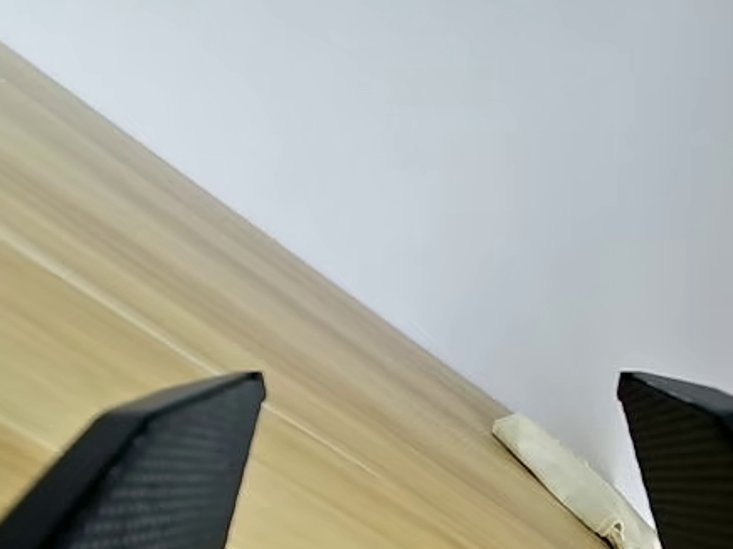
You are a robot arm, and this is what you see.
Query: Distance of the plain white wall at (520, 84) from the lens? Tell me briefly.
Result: 59.8 cm.
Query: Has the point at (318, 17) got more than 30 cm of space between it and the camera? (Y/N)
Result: Y
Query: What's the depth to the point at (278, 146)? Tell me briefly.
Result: That's 59.8 cm.
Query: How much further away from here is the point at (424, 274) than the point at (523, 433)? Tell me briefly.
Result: by 8.6 cm
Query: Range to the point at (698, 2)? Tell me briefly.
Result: Somewhere near 59.2 cm.
